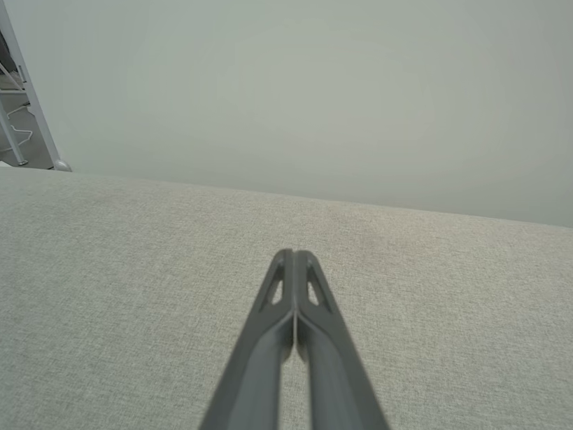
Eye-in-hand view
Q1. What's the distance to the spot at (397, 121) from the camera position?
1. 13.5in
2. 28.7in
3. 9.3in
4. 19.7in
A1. 4

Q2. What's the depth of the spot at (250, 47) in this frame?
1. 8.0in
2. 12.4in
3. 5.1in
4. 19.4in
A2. 4

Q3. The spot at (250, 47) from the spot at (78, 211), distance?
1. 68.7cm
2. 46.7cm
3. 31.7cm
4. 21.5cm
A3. 3

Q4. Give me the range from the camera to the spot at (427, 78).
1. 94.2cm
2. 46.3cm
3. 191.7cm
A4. 2

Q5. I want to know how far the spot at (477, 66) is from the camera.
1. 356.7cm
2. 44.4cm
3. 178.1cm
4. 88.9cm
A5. 2

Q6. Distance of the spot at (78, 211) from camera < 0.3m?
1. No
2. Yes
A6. 1

